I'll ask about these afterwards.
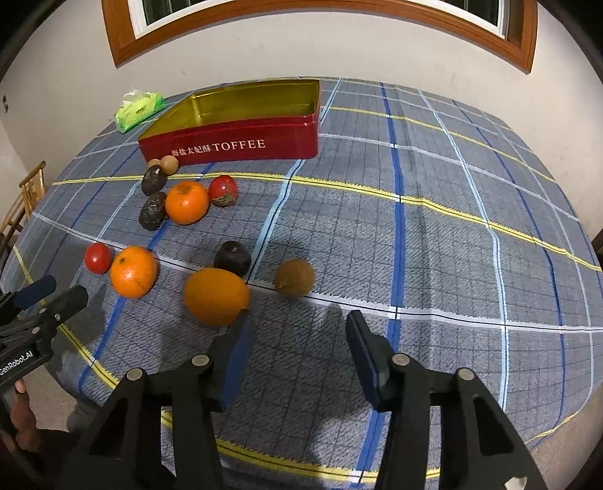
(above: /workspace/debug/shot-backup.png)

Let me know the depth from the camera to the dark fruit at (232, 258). 0.150 metres
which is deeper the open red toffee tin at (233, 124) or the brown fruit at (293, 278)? the open red toffee tin
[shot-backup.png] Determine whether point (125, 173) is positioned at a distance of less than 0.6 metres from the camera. yep
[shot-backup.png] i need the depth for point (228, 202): 0.192 metres
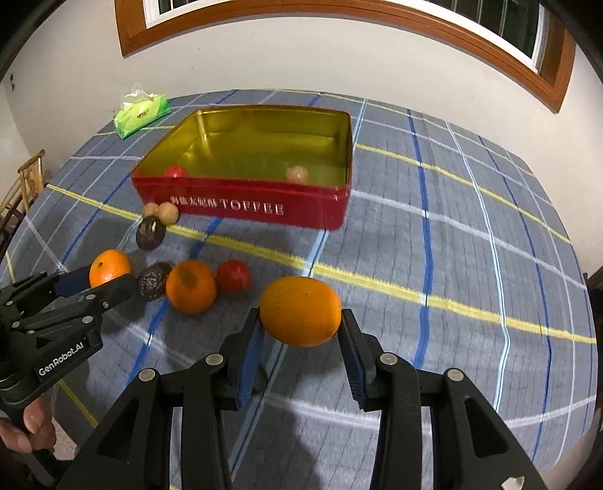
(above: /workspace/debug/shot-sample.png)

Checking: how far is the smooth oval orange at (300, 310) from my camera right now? 0.102 metres
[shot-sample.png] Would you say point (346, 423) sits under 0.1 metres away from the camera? nope
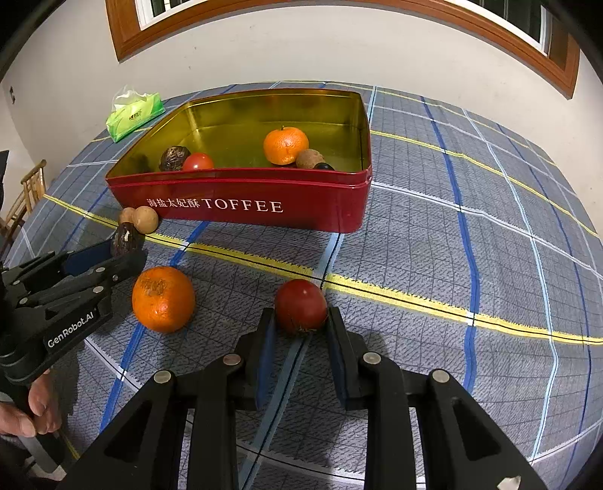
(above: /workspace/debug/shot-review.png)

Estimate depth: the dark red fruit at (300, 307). 0.110 metres
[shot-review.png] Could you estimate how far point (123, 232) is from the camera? 0.146 metres
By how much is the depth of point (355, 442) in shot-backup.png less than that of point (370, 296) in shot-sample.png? 0.082 metres
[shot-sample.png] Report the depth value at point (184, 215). 0.226 metres
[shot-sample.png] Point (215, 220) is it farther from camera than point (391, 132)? nope
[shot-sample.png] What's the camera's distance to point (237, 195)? 0.195 metres
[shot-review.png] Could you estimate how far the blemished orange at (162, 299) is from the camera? 0.108 metres
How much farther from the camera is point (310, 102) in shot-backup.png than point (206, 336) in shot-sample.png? 0.167 metres
